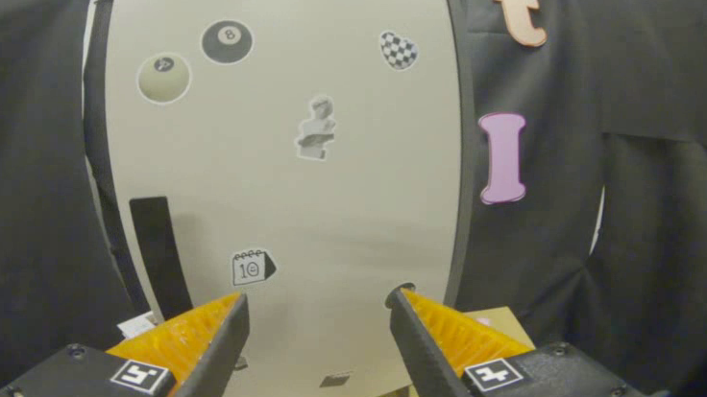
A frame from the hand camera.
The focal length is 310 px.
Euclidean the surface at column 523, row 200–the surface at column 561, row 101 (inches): 16.2
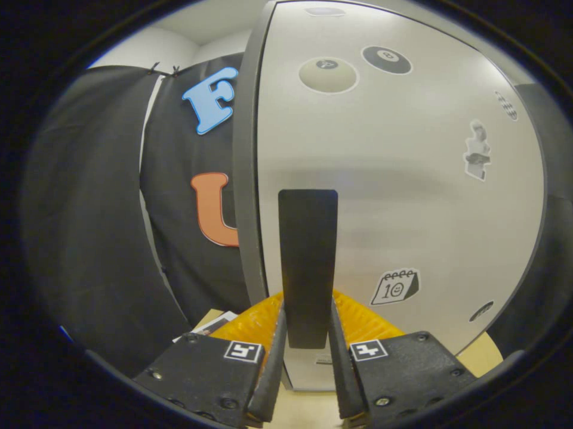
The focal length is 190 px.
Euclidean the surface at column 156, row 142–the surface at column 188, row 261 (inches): 28.7
